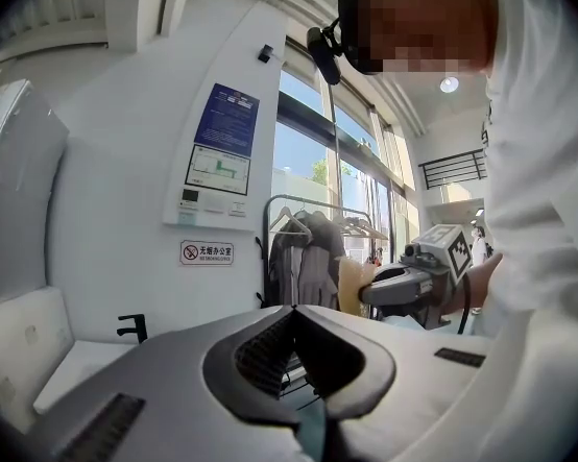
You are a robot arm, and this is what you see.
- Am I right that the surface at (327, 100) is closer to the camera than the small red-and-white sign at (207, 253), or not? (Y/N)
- N.
